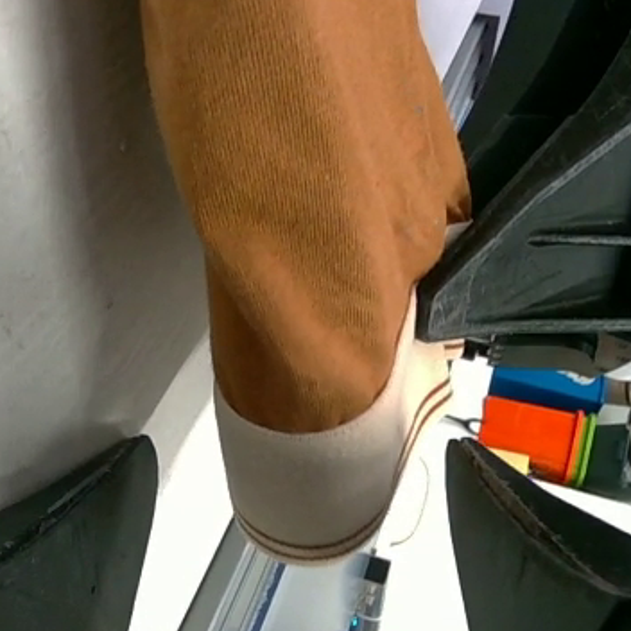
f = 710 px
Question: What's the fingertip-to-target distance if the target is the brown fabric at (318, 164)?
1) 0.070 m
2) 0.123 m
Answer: 1

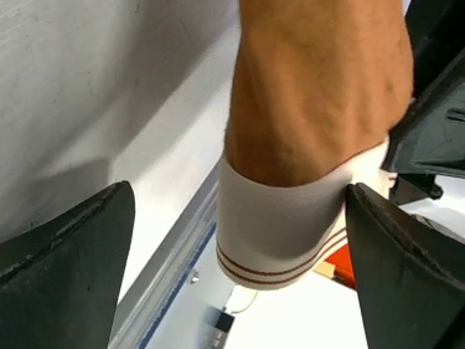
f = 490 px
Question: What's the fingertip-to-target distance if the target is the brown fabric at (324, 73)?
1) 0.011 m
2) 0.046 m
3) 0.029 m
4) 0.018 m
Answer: 2

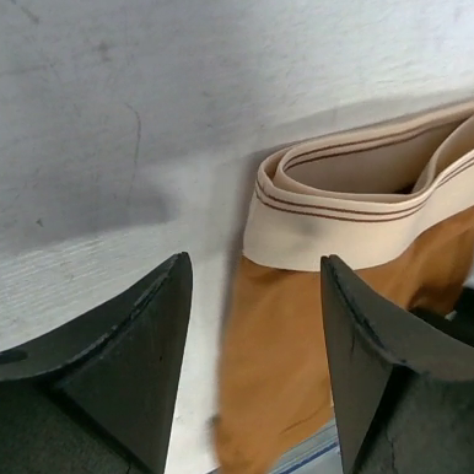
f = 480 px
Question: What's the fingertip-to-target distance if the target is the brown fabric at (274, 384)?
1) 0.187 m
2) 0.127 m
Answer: 2

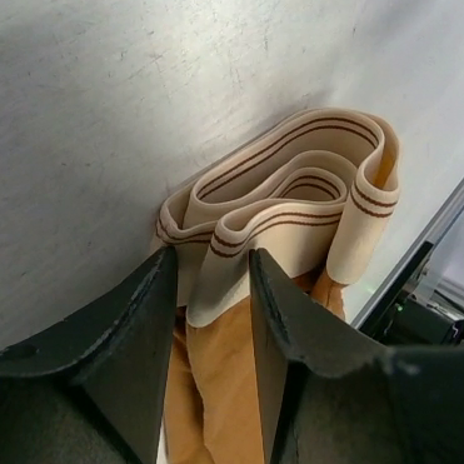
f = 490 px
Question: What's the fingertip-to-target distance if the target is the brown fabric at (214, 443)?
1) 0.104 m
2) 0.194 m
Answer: 1

